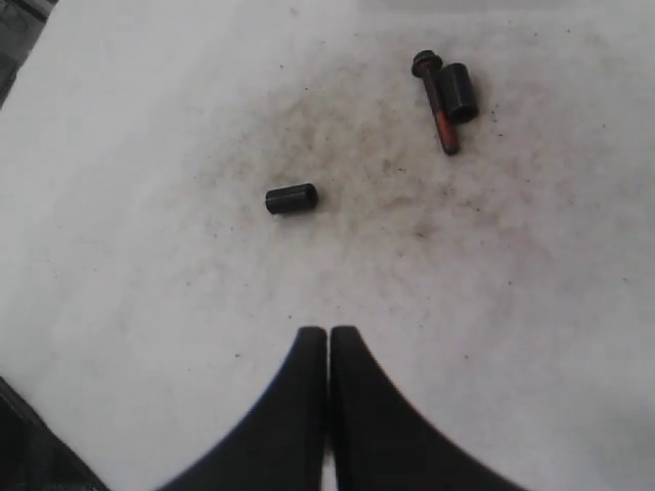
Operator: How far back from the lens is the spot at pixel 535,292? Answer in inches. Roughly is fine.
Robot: around 10 in
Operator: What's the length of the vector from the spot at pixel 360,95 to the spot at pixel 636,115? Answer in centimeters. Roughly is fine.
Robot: around 18 cm
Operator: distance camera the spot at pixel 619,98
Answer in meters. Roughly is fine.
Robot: around 0.27 m
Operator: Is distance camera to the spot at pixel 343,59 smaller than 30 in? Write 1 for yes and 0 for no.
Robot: 1
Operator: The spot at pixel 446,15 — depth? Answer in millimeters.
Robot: around 353 mm
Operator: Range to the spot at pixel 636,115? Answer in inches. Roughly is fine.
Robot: around 10 in
